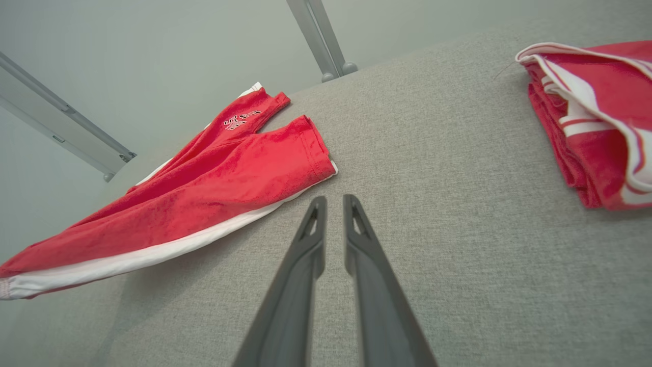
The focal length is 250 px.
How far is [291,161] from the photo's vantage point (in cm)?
26.6

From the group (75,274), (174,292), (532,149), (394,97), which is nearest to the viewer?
(532,149)

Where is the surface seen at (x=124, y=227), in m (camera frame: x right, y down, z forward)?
(-0.179, 0.039, 0.220)

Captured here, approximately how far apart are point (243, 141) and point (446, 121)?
0.781 ft

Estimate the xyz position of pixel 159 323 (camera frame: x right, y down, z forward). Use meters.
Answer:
(-0.164, 0.139, 0.243)

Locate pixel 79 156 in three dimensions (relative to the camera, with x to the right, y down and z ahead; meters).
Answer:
(-0.978, -0.111, 0.964)

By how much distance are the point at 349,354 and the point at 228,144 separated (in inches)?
10.66

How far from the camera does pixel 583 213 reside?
0.15 m

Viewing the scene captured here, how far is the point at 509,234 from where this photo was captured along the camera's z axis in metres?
0.16

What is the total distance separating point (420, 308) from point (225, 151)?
0.913ft

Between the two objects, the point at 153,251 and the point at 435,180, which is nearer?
the point at 435,180

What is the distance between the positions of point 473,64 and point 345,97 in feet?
0.50

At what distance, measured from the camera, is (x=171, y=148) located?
1.678 ft

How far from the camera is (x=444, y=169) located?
20.3 cm

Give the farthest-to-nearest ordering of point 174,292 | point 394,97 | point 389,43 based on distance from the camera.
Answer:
point 389,43
point 394,97
point 174,292

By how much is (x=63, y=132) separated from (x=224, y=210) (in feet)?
3.80

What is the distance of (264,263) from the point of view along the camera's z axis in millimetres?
225

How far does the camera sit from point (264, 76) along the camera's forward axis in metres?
0.75

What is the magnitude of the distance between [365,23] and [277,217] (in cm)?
57.7

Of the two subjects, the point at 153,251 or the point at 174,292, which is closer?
the point at 153,251

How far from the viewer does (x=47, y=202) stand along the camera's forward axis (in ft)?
2.81

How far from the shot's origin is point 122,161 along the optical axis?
43.80 inches
